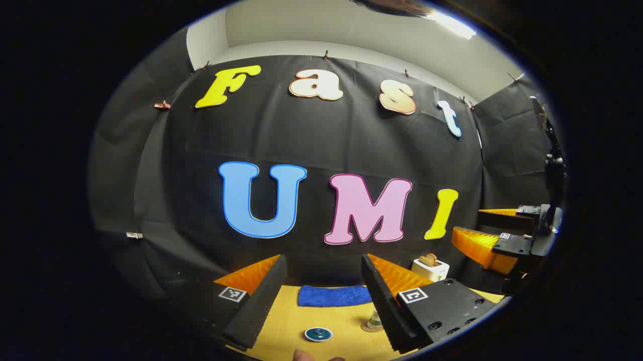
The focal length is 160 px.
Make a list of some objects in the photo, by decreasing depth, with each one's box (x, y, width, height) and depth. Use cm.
- yellow letter I: [424, 189, 34, 51]; 60.7 cm
- pink letter M: [324, 174, 88, 71]; 59.1 cm
- yellow letter F: [195, 65, 66, 43]; 55.4 cm
- blue towel: [298, 286, 74, 21]; 53.6 cm
- blue letter U: [219, 162, 88, 76]; 52.7 cm

